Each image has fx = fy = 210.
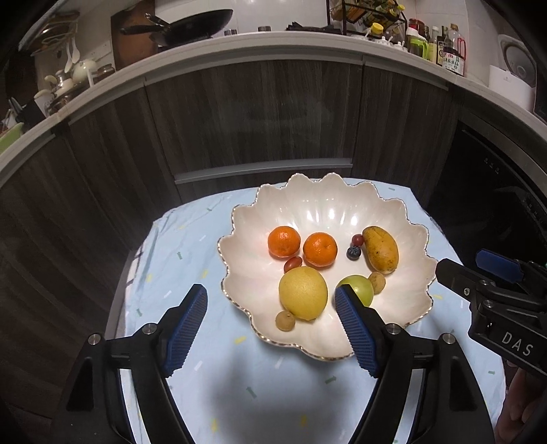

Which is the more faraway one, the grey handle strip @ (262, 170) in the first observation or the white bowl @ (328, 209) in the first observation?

The grey handle strip.

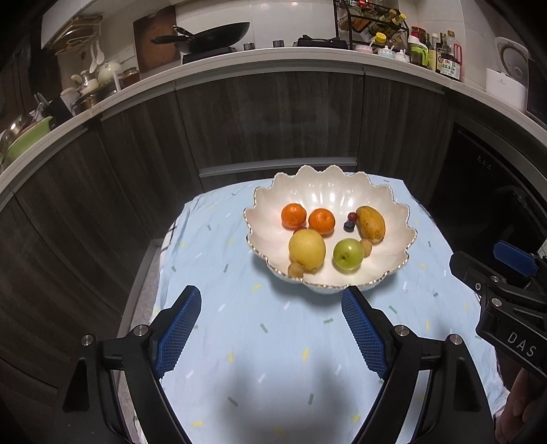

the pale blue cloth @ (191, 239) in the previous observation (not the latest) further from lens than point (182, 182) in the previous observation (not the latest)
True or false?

False.

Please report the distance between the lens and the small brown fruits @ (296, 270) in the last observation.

About 283mm.

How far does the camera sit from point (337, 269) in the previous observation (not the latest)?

About 279mm.

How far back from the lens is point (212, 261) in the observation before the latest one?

About 305mm.

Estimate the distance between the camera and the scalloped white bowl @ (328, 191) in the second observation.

About 412mm.

